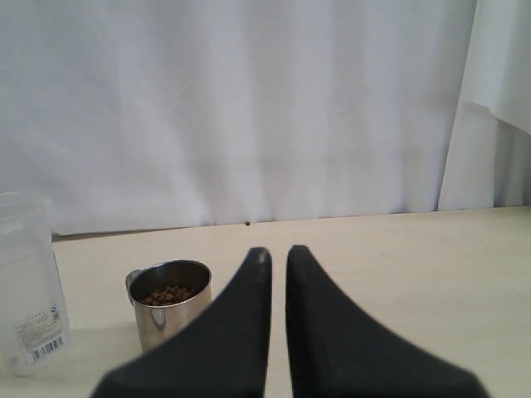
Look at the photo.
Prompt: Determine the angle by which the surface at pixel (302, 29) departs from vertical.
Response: 2°

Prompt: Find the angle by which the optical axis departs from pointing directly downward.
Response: 68°

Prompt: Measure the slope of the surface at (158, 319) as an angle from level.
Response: 83°

